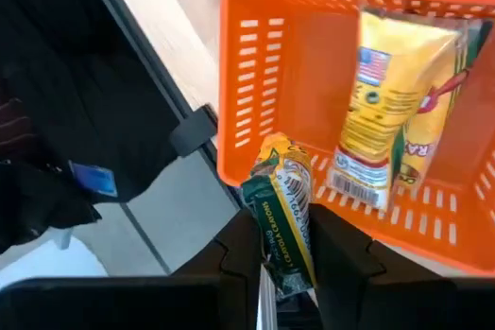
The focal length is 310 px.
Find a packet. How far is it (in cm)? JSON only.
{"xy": [406, 41], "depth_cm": 12.1}
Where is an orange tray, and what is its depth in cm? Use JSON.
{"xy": [468, 222], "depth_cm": 16.6}
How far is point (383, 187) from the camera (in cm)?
16.0
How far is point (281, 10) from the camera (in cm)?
17.8
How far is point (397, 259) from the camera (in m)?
0.063
